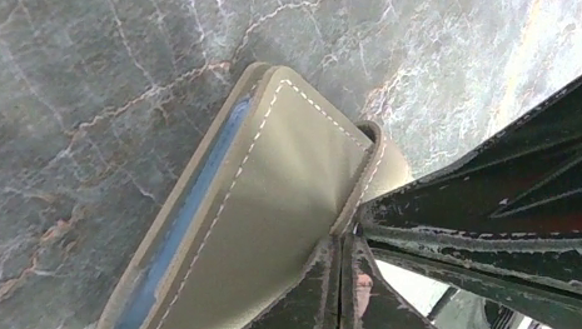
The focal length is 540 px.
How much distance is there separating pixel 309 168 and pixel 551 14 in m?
0.206

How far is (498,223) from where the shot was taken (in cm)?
11.7

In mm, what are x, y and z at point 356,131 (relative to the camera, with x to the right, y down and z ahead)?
(18, -9, 149)

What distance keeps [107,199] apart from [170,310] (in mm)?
27

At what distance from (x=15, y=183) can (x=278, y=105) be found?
0.055 meters

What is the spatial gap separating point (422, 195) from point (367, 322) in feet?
0.193

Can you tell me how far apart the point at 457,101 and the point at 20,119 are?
0.168 meters

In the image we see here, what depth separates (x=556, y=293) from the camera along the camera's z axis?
0.354 ft

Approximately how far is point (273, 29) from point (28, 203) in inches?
2.75

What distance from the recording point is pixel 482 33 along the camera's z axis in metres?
0.223

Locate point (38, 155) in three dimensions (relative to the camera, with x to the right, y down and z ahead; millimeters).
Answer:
(-47, -2, 107)

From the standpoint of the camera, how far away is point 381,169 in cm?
15.8

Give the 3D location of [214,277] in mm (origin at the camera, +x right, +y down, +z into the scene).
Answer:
(-17, 25, 124)

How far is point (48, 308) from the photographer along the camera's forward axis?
0.115m

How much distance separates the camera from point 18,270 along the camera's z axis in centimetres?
10.9

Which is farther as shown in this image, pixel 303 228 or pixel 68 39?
pixel 303 228

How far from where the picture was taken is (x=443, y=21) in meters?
0.199

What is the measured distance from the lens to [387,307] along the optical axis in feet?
0.299

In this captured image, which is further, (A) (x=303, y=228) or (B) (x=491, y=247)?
(A) (x=303, y=228)

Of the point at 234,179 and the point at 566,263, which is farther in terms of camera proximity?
the point at 234,179

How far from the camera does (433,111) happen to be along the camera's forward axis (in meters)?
0.209
